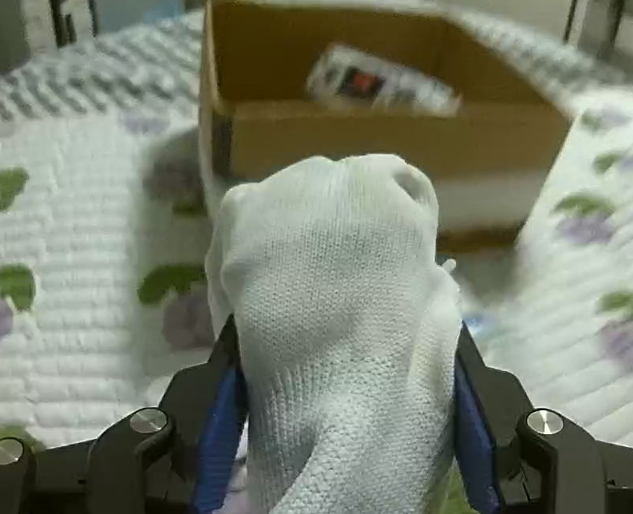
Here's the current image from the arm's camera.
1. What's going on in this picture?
A black gripper with blue pads is holding a piece of white knitted fabric in front of an open box that has a printed packet inside, all over a white quilted cover with purple flowers and green leaves.
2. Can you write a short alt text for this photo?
A gripper with blue-lined jaws holds a white knitted item above a floral quilted cover, with an open box behind it.
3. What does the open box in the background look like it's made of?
It looks like it's made of brown cardboard.
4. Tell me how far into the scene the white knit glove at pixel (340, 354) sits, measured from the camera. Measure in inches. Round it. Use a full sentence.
From the viewpoint of this photo, the white knit glove at pixel (340, 354) is 4 inches away.
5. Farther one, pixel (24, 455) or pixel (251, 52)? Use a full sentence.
Between pixel (24, 455) and pixel (251, 52), the more distant from the lens is pixel (251, 52).
